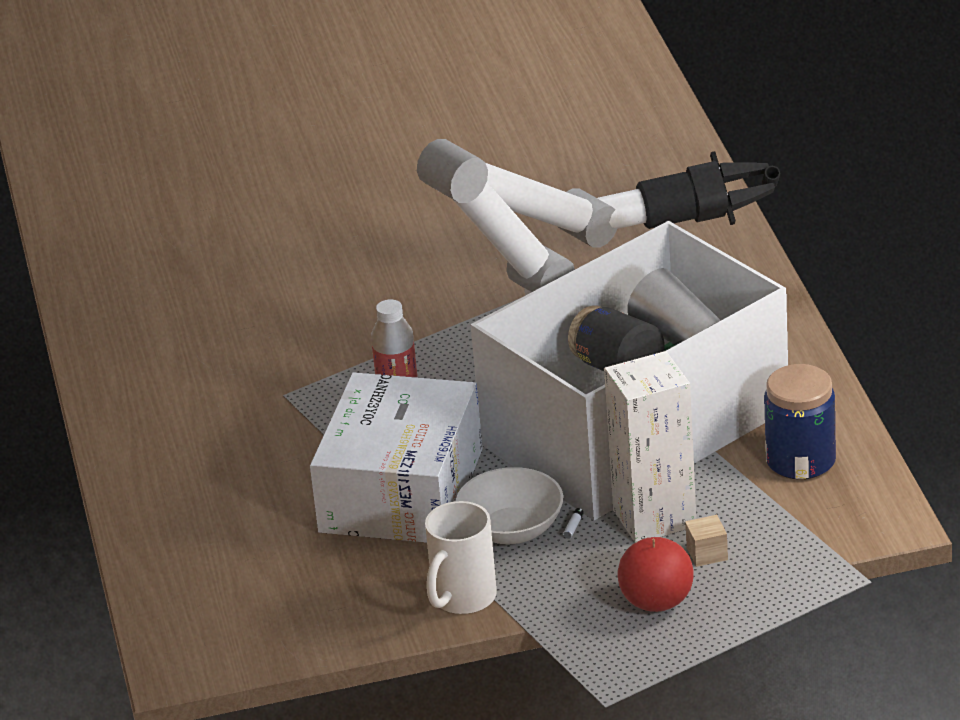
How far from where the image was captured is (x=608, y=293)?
13.308 feet

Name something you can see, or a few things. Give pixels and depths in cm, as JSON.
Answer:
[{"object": "cup", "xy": [669, 307], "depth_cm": 395.1}, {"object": "box", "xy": [650, 446], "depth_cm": 379.0}]

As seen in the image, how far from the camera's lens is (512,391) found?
392.1cm

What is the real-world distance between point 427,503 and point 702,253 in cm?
46.5

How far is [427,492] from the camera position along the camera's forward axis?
384.4 centimetres

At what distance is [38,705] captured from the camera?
497.9 centimetres

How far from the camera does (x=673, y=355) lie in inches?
152.25

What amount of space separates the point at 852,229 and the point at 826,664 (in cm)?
112.3

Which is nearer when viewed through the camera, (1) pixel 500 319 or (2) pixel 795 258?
(1) pixel 500 319

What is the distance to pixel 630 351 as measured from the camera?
3935 millimetres

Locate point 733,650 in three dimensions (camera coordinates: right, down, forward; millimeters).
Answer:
(362, 415, 4966)

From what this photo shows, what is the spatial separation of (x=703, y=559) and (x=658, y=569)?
11.5 cm

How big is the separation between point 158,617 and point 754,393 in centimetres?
73.2

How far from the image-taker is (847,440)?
3988 millimetres

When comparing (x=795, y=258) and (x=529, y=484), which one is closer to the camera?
(x=529, y=484)

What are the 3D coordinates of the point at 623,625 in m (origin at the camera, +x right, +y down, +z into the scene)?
(0.154, 0.286, 3.745)

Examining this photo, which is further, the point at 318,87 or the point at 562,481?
the point at 318,87

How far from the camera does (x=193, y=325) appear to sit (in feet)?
14.03
